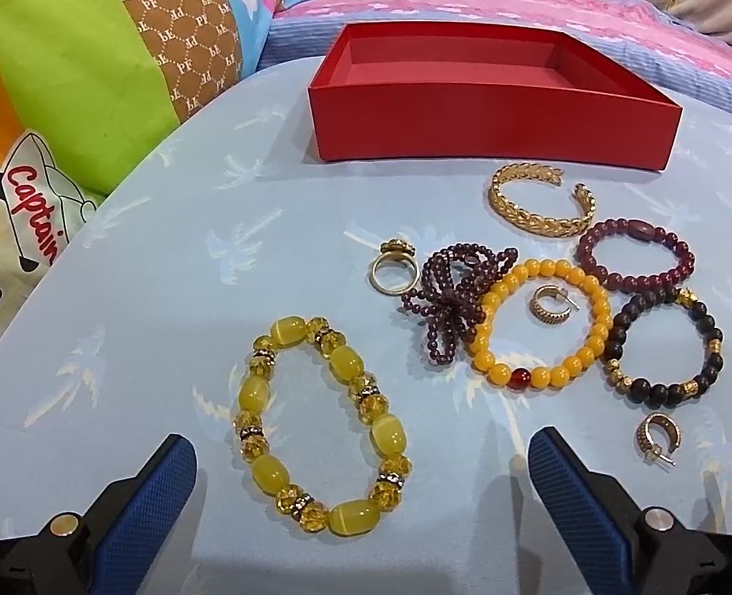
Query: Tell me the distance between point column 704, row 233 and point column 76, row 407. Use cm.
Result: 33.6cm.
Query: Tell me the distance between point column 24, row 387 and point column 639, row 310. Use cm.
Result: 27.8cm.
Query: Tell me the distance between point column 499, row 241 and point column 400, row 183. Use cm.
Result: 6.9cm.
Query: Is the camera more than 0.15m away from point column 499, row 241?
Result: Yes.
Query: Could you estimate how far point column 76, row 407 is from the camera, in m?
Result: 0.141m.
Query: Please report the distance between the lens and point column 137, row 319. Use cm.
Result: 17.3cm.
